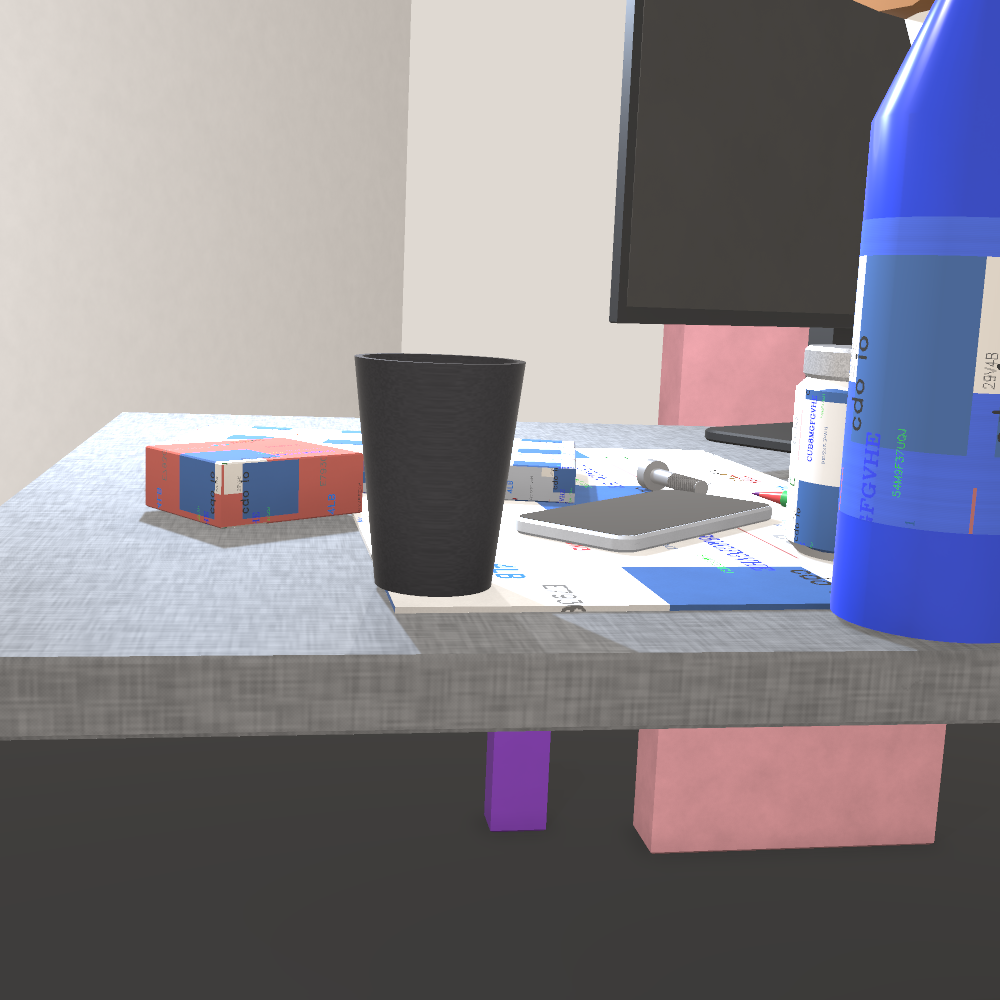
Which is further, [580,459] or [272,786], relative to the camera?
[272,786]

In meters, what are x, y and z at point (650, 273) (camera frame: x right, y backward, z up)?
(0.109, -0.906, 0.163)

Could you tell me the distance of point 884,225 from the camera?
0.452m

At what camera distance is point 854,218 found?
106.1cm

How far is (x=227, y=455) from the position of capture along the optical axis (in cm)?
62.7

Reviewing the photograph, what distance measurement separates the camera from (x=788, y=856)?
2.078 m

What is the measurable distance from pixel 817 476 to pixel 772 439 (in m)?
0.466

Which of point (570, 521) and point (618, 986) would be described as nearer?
point (570, 521)

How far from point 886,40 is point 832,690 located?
2.579 feet

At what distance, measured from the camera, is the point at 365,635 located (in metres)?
0.439

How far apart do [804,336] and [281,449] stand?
4.736ft

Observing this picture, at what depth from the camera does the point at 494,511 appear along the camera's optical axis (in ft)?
1.618

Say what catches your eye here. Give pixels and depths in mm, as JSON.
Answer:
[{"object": "phone", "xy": [642, 520], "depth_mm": 628}, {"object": "cup", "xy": [436, 466], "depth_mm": 474}]

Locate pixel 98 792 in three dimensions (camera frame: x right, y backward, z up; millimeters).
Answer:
(-710, -2220, -517)

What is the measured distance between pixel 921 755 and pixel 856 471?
1795 millimetres

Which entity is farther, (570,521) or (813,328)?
(813,328)

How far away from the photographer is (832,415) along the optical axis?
57.4 centimetres

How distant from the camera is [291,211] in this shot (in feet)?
15.301
